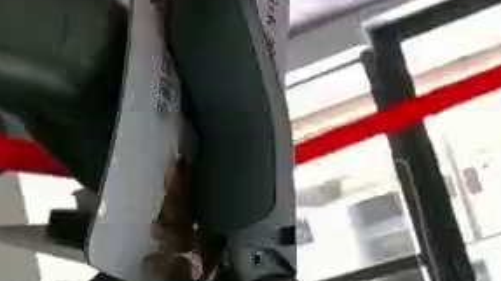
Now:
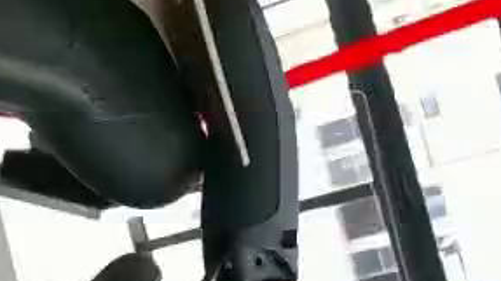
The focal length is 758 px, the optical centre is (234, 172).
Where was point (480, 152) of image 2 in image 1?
out of view
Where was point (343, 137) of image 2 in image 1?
[386, 212]
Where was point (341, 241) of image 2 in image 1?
out of view
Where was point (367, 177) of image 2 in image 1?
[413, 250]
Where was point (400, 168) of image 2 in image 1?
[445, 240]
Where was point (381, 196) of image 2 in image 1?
[426, 269]
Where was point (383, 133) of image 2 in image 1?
[426, 205]
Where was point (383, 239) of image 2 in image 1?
out of view
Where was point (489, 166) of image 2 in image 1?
out of view
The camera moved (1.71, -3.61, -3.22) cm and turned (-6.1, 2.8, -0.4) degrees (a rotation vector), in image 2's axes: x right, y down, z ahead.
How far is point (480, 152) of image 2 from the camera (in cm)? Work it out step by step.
Same point in image 1: out of view, so can't triangulate
Depth: about 342.7 cm
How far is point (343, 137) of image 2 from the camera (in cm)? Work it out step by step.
Same point in image 1: (386, 212)
Lens distortion: small
With the camera's turn undone = (386, 212) rotated by (6.1, -2.8, 0.4) degrees = (348, 132)
Parallax in x = 348 - 343 = 5 px, too small to triangulate
Depth: about 382.3 cm
